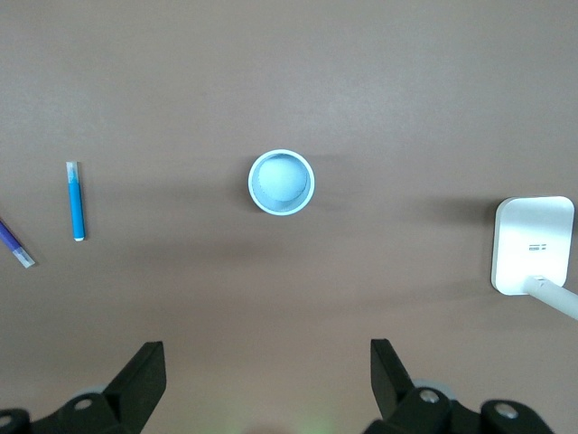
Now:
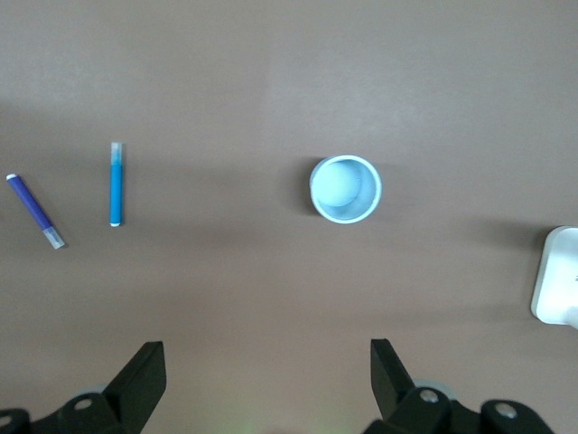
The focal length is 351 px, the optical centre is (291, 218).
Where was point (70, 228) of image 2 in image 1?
[39, 247]
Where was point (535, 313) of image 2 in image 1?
[495, 286]
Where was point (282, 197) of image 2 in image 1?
[233, 197]
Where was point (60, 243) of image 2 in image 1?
[31, 262]
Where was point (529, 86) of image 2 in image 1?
[456, 65]
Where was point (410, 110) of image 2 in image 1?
[344, 101]
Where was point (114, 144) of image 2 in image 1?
[69, 163]
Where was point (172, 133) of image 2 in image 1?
[121, 147]
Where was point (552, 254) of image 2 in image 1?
[502, 226]
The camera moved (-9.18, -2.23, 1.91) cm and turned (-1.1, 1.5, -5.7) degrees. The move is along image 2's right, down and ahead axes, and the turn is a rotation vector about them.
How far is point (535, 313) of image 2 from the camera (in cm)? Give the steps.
Same point in image 1: (495, 286)
Lens distortion: small
With the camera's turn undone = (495, 286) rotated by (1.1, -1.5, 5.7) degrees = (475, 297)
Disparity in x = 475 - 535 = -60 px
Pixels from centre = 475 - 291 = 184 px
Depth = (focal length · move right - pixels from centre · move ahead) / disparity = (351 · (-9.18) - 184 · 1.91) / (-60) = (-3222.18 - 351.44) / (-60) = -3573.62 / (-60) = 59.6 cm
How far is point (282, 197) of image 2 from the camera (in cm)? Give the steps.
Same point in image 1: (233, 197)
Lens distortion: small
With the camera's turn undone = (233, 197) rotated by (1.1, -1.5, 5.7) degrees = (226, 184)
Disparity in x = 226 - 282 = -56 px
Pixels from centre = 226 - 291 = -65 px
Depth = (focal length · move right - pixels from centre · move ahead) / disparity = (351 · (-9.18) - (-65) · 1.91) / (-56) = (-3222.18 - (-124.15)) / (-56) = -3098.03 / (-56) = 55.3 cm
